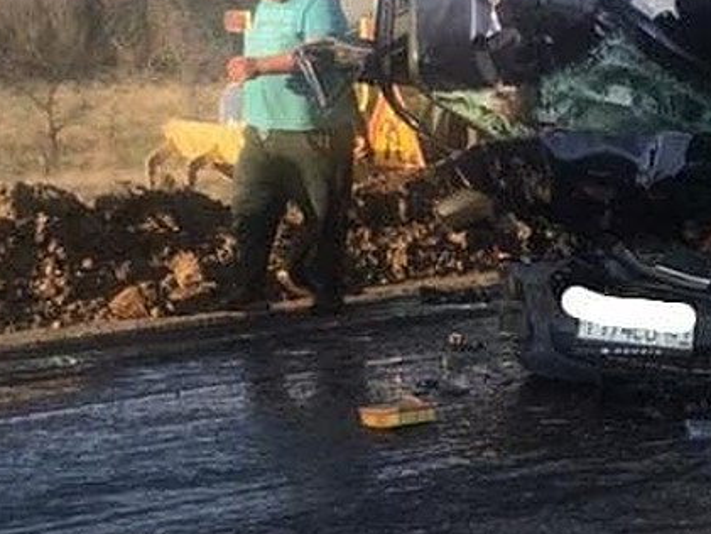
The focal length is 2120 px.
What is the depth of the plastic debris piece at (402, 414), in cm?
635.5
